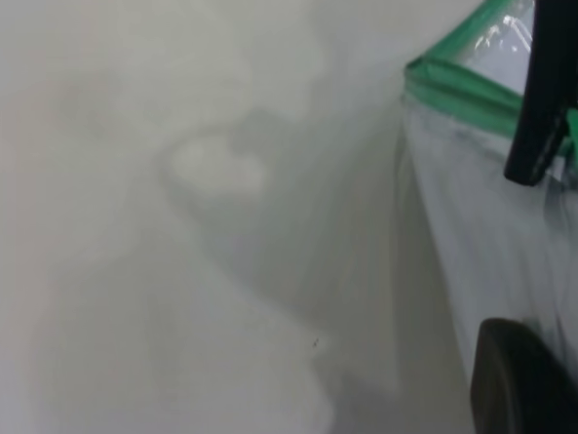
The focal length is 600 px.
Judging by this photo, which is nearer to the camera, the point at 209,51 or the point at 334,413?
the point at 334,413

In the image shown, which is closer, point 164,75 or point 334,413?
point 334,413

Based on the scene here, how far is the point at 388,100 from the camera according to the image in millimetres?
320

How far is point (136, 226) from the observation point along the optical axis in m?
0.279

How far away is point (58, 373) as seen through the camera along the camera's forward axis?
24.8 cm

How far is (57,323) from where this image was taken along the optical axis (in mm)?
257

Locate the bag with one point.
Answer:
[491,239]

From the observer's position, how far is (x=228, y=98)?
31.4 cm

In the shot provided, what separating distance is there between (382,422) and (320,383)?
0.030 m

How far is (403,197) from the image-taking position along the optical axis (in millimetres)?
295

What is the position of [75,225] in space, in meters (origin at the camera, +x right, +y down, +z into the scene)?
(-0.097, 0.004, 0.277)

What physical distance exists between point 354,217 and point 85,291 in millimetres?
127

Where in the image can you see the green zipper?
[460, 89]

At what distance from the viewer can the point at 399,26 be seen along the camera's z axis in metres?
0.342

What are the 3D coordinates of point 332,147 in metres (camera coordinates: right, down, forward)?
(0.022, -0.035, 0.305)

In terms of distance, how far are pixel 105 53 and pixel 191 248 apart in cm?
12.2

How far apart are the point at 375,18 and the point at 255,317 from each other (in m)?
0.189

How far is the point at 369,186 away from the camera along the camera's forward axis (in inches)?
11.66
